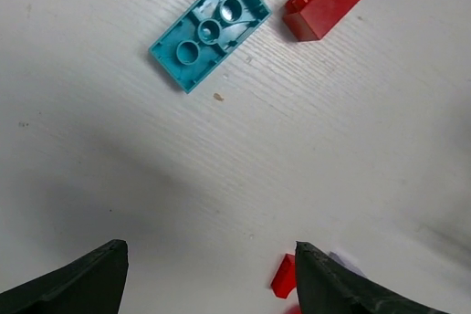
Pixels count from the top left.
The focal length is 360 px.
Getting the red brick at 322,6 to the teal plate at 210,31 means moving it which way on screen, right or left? left
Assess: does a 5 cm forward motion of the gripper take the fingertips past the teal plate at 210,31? No
